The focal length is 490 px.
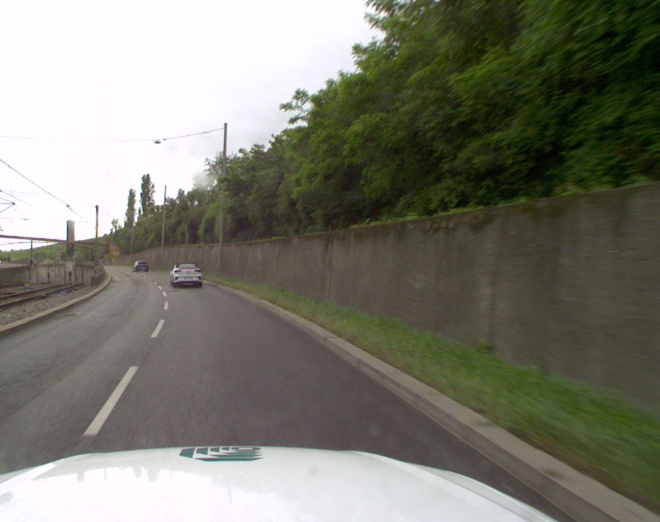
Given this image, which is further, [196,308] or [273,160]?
[273,160]

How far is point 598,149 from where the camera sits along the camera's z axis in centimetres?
773

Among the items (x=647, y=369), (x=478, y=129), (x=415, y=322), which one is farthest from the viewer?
(x=478, y=129)

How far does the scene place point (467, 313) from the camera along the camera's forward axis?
7.64m

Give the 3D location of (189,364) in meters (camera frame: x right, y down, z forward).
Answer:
(-2.11, 1.53, 7.12)

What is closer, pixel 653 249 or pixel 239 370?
pixel 653 249

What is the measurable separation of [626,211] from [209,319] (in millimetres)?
9682

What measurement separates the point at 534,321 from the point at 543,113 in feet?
12.8

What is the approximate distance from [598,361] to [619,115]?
150 inches

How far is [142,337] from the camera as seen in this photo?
9603mm

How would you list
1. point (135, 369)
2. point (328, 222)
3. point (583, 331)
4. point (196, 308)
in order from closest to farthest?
point (583, 331), point (135, 369), point (196, 308), point (328, 222)

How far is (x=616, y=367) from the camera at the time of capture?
5.12 metres

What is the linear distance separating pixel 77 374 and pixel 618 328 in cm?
621

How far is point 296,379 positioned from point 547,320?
290cm

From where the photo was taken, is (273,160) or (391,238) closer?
(391,238)

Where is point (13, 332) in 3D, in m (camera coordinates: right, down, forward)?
(-7.03, 1.60, 9.74)

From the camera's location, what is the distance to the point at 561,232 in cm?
599

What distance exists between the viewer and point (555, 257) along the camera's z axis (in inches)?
239

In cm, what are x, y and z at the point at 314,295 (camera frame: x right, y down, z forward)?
(-63, 109, 1600)

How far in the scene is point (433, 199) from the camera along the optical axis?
12.4 metres

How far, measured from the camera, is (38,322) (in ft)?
37.8

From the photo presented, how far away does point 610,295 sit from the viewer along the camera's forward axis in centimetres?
528

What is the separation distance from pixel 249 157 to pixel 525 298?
29601 mm
